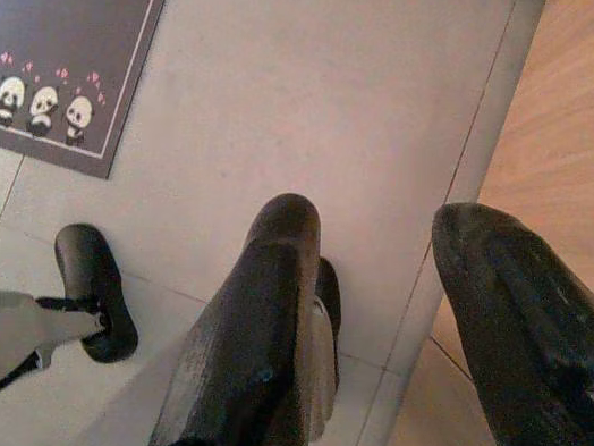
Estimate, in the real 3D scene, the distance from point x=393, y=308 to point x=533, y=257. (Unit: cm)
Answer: Straight line: 56.9 cm.
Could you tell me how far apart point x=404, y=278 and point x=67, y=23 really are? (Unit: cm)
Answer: The distance is about 58.2 cm.
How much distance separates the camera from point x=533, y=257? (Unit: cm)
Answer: About 6.8 cm.
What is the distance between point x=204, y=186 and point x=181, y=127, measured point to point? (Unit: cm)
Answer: ~8.7 cm
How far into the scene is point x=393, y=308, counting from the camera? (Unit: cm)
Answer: It's 61.8 cm away.
